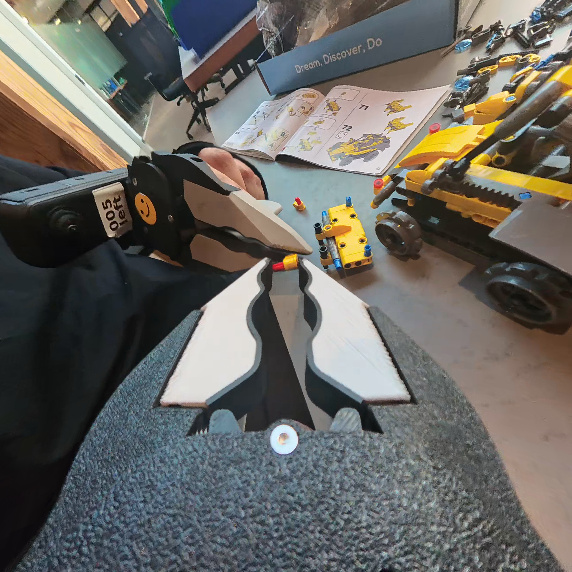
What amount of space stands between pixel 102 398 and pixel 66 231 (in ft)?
0.458

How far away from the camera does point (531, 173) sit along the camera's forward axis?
0.128m

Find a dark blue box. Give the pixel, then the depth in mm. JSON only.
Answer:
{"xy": [356, 49], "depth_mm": 337}

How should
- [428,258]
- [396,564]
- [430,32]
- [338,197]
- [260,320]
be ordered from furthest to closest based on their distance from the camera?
[430,32] > [338,197] > [260,320] > [428,258] > [396,564]

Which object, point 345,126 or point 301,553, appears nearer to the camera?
point 301,553

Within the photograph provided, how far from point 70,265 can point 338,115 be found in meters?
0.365

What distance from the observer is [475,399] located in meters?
0.130

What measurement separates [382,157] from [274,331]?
21.0 cm

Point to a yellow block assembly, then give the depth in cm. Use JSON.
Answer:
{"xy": [343, 236], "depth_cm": 20.2}

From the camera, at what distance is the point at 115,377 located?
0.692 feet

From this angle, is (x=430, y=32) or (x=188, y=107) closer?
(x=430, y=32)

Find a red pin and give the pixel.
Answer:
(278, 266)

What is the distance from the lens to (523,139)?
0.124 meters

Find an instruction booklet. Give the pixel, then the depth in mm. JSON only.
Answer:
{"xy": [334, 127], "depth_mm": 309}

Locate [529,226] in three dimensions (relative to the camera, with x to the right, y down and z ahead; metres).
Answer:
(0.103, -0.025, 0.101)

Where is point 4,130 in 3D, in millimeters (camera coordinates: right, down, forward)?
(-738, -409, 630)

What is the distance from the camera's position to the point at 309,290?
0.107m

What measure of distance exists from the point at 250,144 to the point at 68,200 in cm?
31.9

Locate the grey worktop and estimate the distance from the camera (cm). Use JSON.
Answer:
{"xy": [433, 325], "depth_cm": 15.7}

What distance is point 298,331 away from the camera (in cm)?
20.3

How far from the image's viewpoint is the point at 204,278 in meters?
0.316

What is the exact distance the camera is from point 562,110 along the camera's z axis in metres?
0.091
